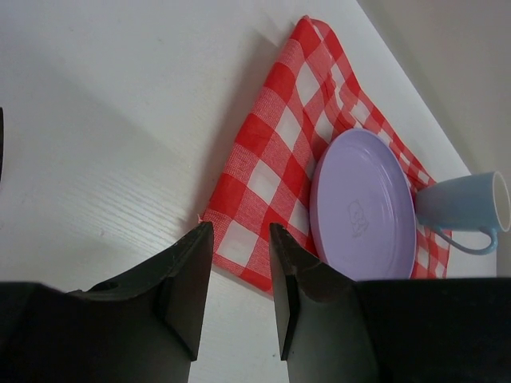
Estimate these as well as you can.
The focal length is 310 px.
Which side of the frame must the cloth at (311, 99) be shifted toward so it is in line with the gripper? left
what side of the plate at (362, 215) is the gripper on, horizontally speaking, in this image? left
